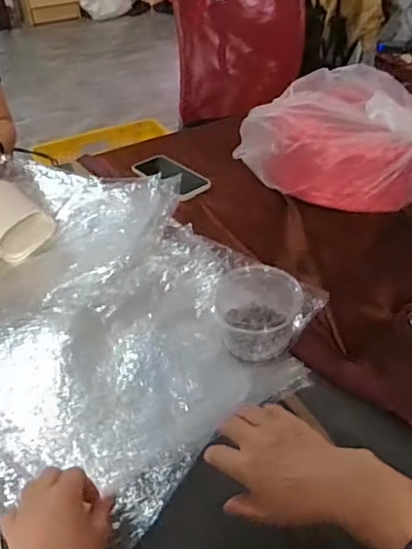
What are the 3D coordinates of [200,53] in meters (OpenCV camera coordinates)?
(-0.020, -0.725, 1.728)

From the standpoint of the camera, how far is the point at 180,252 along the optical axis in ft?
2.581

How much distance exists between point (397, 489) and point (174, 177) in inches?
24.78

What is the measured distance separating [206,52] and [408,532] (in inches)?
66.01

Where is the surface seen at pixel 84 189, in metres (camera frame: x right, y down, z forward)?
(-0.219, -0.150, 0.913)

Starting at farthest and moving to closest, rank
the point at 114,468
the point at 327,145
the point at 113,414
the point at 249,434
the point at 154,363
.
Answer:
the point at 327,145
the point at 154,363
the point at 113,414
the point at 114,468
the point at 249,434

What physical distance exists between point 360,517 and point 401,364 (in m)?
0.313

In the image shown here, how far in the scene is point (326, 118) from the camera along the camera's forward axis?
2.910 feet

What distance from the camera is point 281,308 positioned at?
68.0 centimetres

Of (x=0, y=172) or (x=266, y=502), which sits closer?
(x=266, y=502)

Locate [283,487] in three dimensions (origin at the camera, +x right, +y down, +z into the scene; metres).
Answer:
(0.060, 0.164, 0.372)

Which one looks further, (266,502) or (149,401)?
(149,401)

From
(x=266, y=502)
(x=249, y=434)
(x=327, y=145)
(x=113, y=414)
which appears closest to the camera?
(x=266, y=502)

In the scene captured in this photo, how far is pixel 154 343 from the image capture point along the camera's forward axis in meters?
0.668

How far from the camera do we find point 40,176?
951 millimetres

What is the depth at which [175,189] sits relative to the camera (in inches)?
33.71

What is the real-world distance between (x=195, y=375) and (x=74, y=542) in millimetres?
276

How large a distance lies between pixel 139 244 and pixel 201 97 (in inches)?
47.33

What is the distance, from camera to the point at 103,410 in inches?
22.96

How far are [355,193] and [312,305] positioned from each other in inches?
11.93

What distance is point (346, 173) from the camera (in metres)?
0.900

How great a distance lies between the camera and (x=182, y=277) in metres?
0.753
